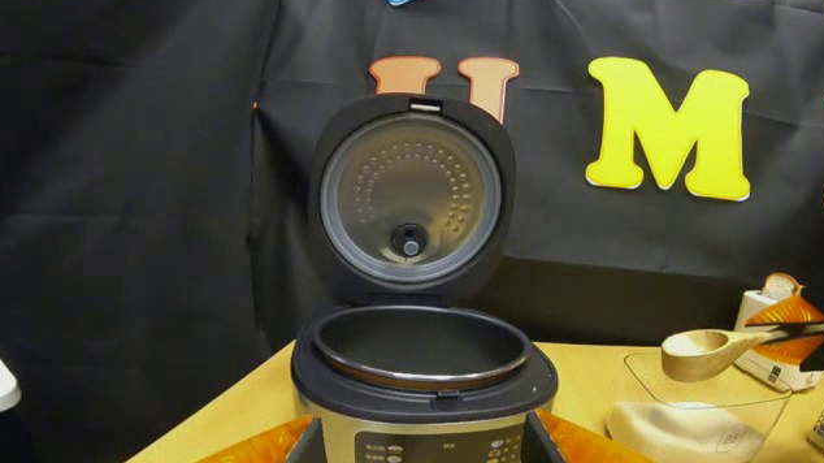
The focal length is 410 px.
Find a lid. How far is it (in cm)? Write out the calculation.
Location: (411, 177)
Edges: (310, 195), (509, 203)
Size in pixels = √((509 - 310)² + (203 - 195)²) = 199 px
True size ≈ 20.2 cm
Depth = focal length · true size / size in pixels = 410 · 20.2 / 199 = 41.6 cm
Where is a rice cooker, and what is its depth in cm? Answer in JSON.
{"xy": [421, 379], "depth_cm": 24.9}
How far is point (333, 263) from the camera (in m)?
0.405
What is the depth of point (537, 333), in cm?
75.4
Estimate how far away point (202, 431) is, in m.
0.334
